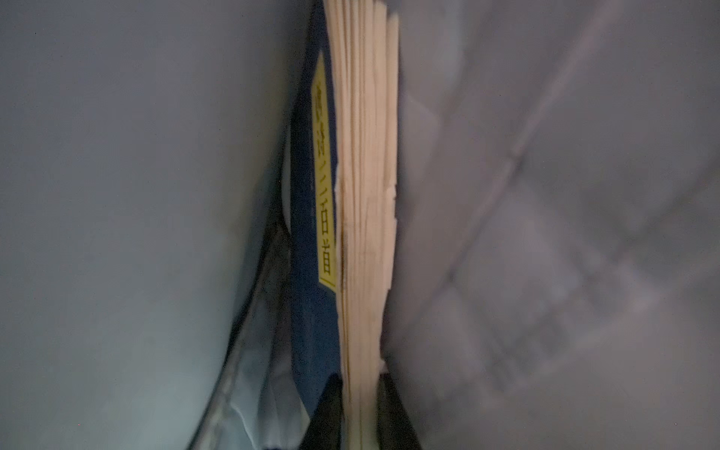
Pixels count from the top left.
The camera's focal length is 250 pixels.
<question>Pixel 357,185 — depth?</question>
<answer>7.3 centimetres</answer>
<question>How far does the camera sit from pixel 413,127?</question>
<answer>7.1 centimetres</answer>
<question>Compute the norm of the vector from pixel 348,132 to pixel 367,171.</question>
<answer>1.1 centimetres</answer>
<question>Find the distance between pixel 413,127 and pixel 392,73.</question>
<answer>1.5 centimetres</answer>
